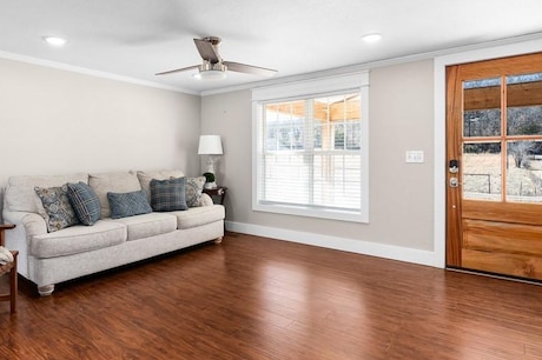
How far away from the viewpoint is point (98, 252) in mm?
3297

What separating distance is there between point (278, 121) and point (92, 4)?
3.21 meters

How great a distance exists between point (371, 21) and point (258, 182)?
2970 mm

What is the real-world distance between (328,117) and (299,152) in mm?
643

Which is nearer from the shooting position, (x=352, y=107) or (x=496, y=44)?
(x=496, y=44)

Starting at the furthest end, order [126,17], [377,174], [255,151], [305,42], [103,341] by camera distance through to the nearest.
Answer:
[255,151]
[377,174]
[305,42]
[126,17]
[103,341]

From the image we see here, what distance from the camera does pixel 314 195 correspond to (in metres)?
4.93

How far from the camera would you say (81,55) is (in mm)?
3631

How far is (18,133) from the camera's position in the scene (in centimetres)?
360

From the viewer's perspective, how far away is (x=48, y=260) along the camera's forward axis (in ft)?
9.62

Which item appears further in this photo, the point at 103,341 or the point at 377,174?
the point at 377,174

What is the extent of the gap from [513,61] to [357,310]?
9.38 feet

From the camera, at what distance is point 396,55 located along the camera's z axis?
157 inches

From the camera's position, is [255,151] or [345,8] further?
[255,151]

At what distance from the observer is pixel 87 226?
3.38 metres

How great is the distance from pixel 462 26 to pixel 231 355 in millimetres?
3233

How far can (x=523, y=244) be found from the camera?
361cm

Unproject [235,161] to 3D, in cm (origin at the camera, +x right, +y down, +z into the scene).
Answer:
(-61, -31, 559)

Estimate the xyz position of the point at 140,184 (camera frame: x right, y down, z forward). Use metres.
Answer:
(-1.78, 0.05, 4.55)

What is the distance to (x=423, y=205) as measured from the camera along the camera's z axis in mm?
4079

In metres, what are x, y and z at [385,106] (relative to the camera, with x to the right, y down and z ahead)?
(1.36, -0.89, 4.24)

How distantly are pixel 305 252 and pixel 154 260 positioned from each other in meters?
1.87

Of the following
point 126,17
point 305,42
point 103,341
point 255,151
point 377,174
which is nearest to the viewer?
point 103,341
